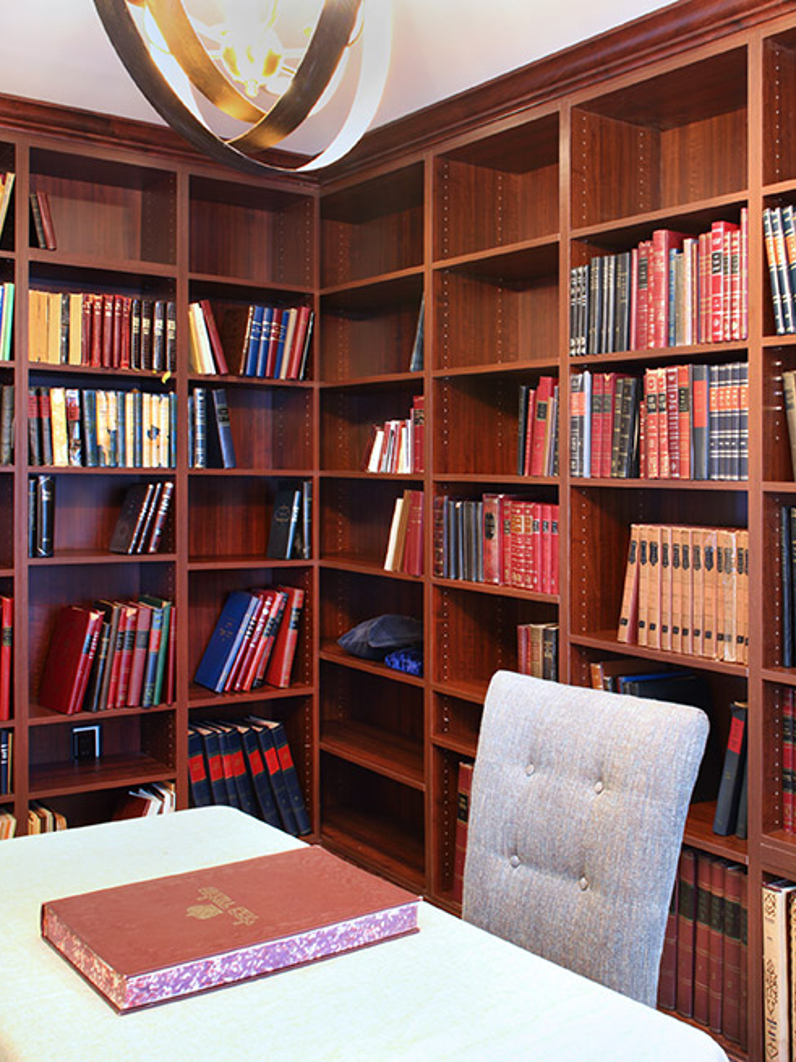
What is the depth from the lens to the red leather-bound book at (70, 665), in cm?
354.6
